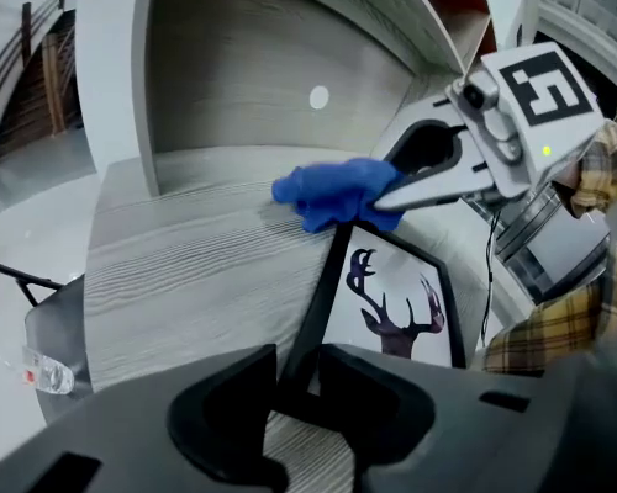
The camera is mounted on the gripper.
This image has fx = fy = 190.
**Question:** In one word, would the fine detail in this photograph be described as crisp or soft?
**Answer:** Soft

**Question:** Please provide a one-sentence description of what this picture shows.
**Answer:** A white and black gripper holds a blue cloth at the edge of a framed deer-head picture lying on a pale wood-grain surface.

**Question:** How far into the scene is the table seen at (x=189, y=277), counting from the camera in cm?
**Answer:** 12.2

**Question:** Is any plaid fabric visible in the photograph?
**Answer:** Yes, on the right side.

